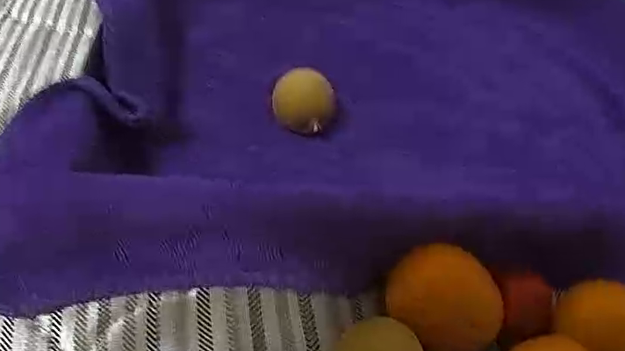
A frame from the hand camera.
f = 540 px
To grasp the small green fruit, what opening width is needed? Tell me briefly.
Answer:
Around 2.4 cm, I'd say.
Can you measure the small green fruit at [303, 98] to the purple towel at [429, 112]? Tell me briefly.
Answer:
~6.6 cm
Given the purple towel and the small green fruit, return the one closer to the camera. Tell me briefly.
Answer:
The small green fruit.
